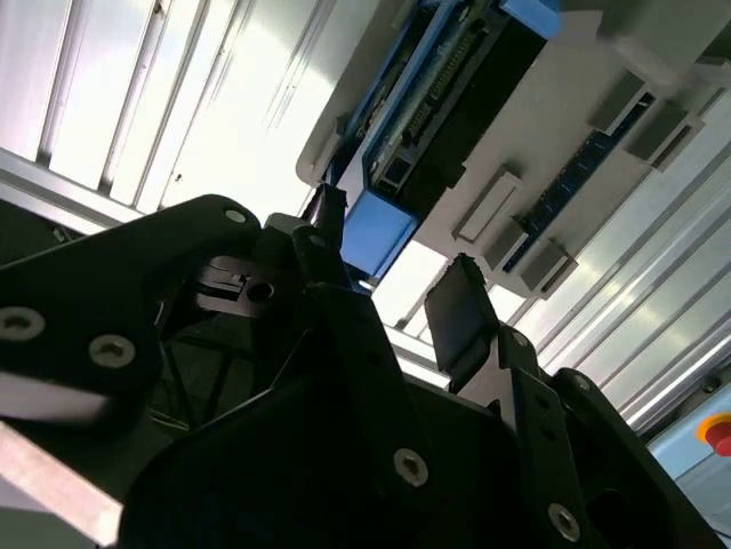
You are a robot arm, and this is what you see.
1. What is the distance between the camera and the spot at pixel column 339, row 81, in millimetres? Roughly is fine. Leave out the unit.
275
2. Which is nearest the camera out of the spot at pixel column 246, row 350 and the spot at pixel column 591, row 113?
spot at pixel column 591, row 113
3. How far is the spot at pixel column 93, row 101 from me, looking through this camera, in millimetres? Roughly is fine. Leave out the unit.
278
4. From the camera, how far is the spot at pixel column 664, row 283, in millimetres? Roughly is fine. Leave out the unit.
359
